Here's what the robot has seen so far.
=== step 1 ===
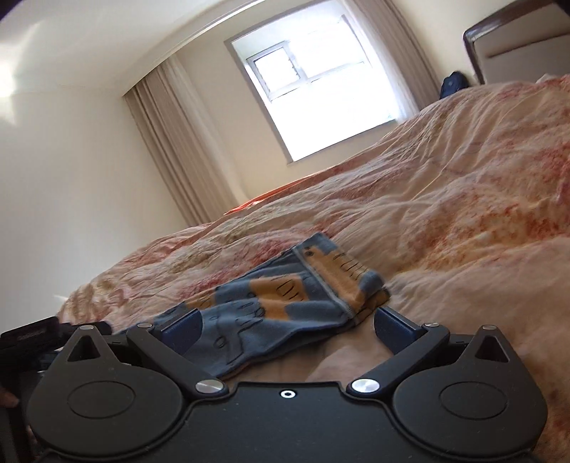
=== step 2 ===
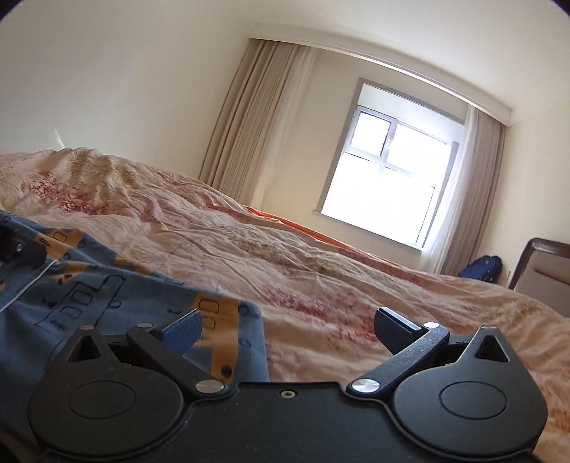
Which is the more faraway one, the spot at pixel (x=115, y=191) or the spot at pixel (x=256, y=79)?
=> spot at pixel (x=256, y=79)
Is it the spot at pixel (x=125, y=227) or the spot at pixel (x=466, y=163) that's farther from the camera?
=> spot at pixel (x=466, y=163)
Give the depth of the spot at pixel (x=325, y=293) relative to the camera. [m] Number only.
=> 0.35
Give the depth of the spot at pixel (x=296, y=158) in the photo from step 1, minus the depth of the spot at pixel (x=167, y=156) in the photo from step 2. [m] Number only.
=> 0.65
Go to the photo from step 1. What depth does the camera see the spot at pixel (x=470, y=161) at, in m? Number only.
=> 0.24
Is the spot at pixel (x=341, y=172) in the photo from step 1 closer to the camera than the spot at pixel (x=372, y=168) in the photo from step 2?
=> Yes.
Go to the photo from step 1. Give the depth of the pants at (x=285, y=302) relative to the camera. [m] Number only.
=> 0.20
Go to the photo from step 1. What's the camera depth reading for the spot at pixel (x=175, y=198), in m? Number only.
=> 2.89
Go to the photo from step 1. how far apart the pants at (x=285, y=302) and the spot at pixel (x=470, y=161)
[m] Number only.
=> 0.25
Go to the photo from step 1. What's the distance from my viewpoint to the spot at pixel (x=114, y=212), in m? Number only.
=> 1.97
